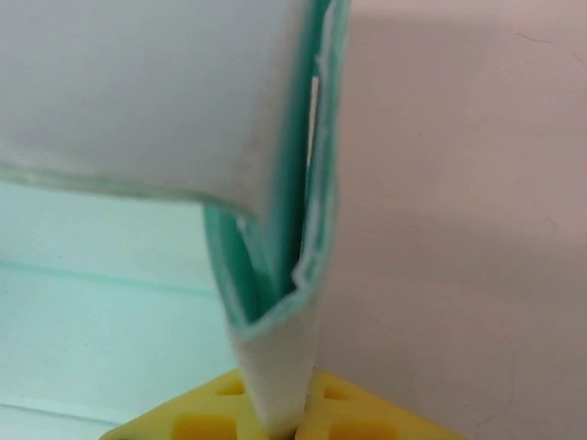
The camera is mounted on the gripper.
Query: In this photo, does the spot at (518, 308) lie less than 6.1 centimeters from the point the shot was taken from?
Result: Nope
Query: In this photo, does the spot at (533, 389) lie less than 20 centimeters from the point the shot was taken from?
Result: Yep
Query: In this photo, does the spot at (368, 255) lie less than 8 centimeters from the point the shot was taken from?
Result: Nope
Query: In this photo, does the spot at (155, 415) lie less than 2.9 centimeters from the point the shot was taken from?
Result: Nope
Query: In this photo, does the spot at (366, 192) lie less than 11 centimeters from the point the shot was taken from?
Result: Nope
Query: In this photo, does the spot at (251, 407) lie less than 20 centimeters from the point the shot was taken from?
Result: Yep
